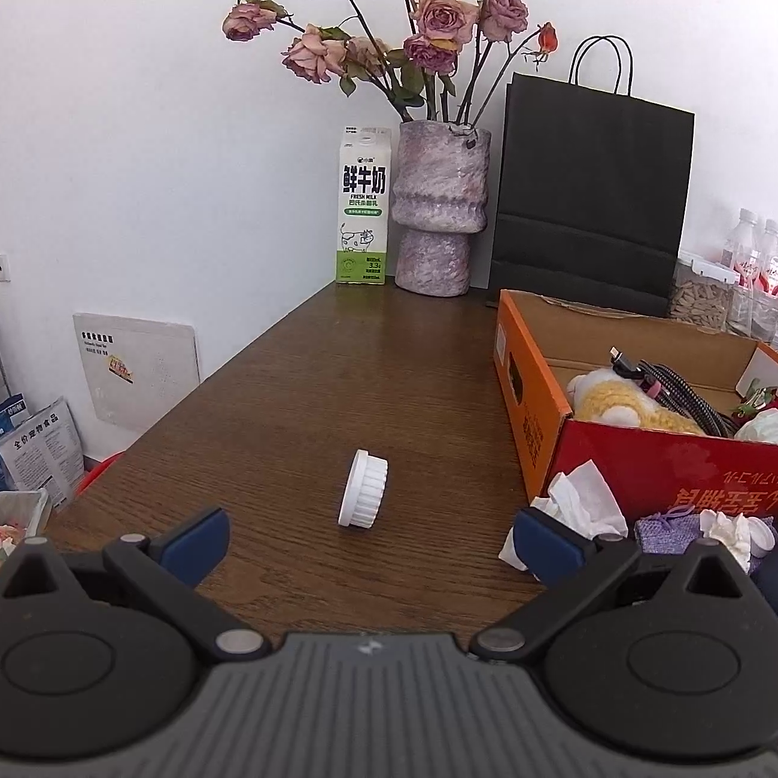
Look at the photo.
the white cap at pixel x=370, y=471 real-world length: 1.4in.
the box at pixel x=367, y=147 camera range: 21.4in.
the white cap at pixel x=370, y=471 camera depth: 8.6in.
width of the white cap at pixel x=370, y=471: 0.7in.
